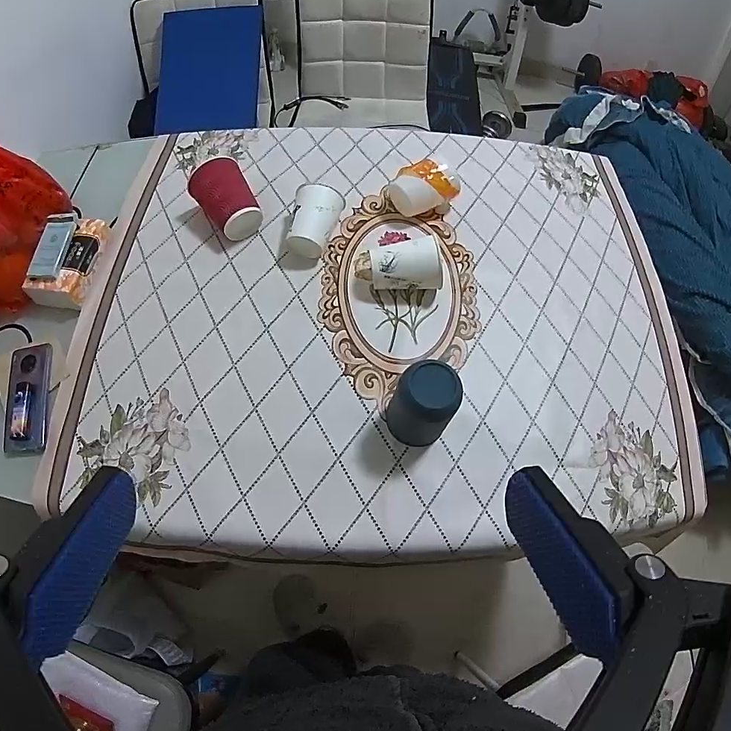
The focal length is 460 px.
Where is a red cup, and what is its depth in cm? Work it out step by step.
Location: (224, 197)
Endpoints: (204, 214), (249, 185)
Size in the image = sqrt((249 - 204)^2 + (214 - 185)^2) = 54 px
Physical size ≈ 7.7 cm
Depth = focal length * physical size / size in the image = 460 * 7.7 / 54 = 65.6 cm
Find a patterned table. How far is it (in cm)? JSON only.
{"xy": [241, 412], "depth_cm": 53.0}
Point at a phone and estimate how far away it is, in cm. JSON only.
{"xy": [26, 398], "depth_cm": 52.7}
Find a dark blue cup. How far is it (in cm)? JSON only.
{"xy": [424, 402], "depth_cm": 42.1}
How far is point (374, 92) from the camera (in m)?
1.290
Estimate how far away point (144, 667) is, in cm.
61.7
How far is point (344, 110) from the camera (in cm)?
127.8
